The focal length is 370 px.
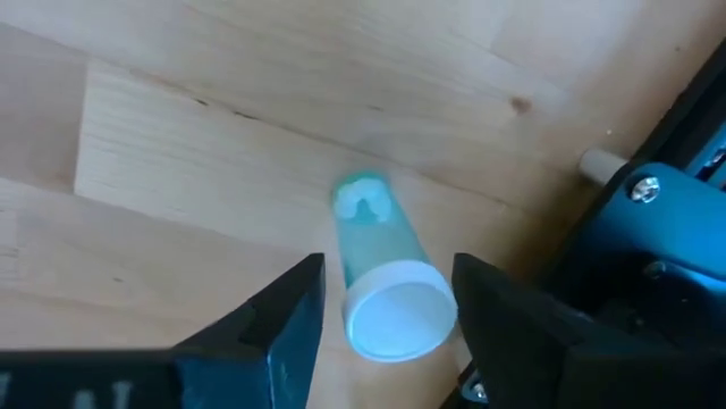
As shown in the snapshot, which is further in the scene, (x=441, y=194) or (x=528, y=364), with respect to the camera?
(x=441, y=194)

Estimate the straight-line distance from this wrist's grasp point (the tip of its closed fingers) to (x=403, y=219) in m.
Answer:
0.02

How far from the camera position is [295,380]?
72 mm

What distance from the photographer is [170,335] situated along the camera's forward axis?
16.0 cm

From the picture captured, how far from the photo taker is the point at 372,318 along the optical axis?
8.3cm

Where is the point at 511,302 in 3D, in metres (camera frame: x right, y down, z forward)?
(0.032, 0.022, 0.077)

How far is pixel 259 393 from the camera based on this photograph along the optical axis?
0.176 ft

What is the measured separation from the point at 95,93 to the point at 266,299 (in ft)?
0.29

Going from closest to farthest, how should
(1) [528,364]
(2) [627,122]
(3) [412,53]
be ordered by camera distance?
(1) [528,364] < (3) [412,53] < (2) [627,122]

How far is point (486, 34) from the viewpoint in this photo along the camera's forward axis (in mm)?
113

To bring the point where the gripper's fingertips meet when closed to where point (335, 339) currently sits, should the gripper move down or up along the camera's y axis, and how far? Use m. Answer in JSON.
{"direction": "down", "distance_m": 0.047}

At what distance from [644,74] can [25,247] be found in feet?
0.75

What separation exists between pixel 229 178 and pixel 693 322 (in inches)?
6.50

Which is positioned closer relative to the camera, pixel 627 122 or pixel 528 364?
pixel 528 364

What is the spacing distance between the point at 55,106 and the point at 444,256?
0.478 ft

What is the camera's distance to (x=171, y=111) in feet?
0.37

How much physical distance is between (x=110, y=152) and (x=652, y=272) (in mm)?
197

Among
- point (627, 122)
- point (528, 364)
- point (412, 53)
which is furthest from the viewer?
point (627, 122)

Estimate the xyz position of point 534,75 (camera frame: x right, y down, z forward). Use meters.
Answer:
(0.058, -0.042, 0.121)

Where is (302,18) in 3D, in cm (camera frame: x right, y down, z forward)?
(-1.7, -5.3, 10.5)

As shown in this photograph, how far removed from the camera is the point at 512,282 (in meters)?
0.08

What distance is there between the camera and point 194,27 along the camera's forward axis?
10.3 centimetres

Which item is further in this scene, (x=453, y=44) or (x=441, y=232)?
(x=441, y=232)

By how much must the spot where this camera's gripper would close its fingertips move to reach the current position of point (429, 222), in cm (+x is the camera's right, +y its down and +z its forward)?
(1.7, -1.0, 3.7)

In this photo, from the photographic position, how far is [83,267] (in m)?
0.14

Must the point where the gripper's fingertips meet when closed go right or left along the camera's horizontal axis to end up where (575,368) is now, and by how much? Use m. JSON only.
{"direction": "right", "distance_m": 0.024}

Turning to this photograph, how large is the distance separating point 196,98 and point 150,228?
54 mm
